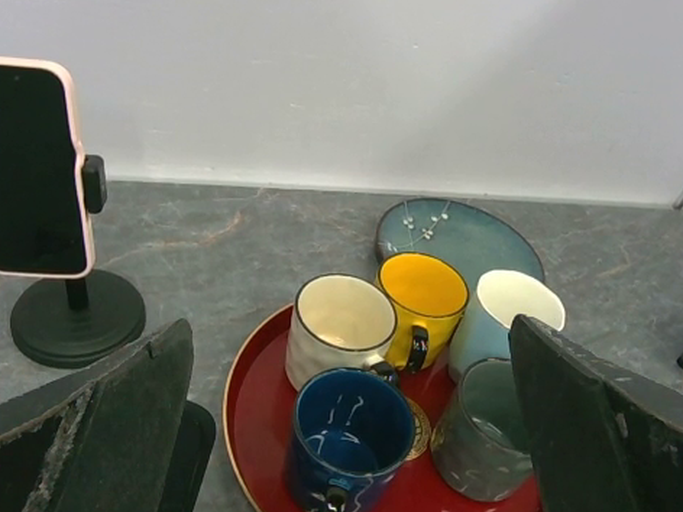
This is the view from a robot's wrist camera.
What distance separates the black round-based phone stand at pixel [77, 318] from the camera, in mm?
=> 505 mm.
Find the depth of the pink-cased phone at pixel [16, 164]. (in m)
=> 0.371 m.
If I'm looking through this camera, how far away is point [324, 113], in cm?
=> 73.2 cm.
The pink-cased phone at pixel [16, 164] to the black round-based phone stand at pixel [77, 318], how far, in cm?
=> 17.8 cm.
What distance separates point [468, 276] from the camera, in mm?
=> 680 mm.
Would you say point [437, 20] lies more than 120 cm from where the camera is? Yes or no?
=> No.
